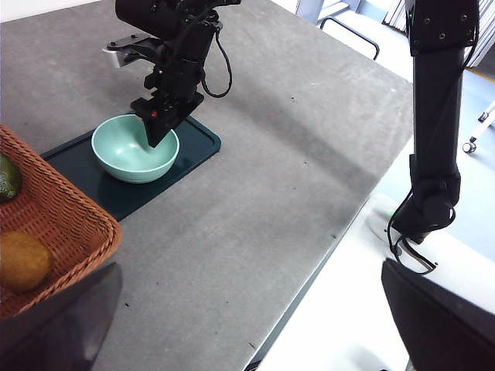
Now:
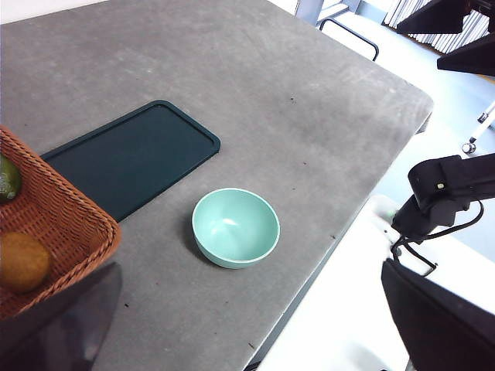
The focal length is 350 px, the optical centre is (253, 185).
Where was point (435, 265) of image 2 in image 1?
[435, 265]
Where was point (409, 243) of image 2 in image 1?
[409, 243]
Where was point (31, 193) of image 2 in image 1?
[31, 192]
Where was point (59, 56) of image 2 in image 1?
[60, 54]
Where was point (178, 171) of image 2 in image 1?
[178, 171]
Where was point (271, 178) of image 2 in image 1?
[271, 177]
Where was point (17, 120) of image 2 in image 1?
[17, 118]
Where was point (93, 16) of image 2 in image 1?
[94, 14]
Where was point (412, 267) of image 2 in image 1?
[412, 266]
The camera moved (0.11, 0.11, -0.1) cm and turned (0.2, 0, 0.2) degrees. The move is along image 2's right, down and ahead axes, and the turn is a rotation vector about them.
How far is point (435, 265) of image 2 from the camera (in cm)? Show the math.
In image 1: (435, 265)
Lens distortion: small
With the camera's turn undone = (435, 265) rotated by (-0.2, 0, -0.2) degrees = (435, 266)
Disparity in y = 266 - 265 = 1 px, too small to triangulate
Depth by eye ~ 57.0 cm
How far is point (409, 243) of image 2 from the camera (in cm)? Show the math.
In image 1: (409, 243)
Lens distortion: small
With the camera's turn undone = (409, 243) rotated by (-0.2, 0, -0.2) degrees = (409, 244)
Disparity in y = 244 - 243 = 1 px, too small to triangulate
Depth by eye ~ 58.6 cm
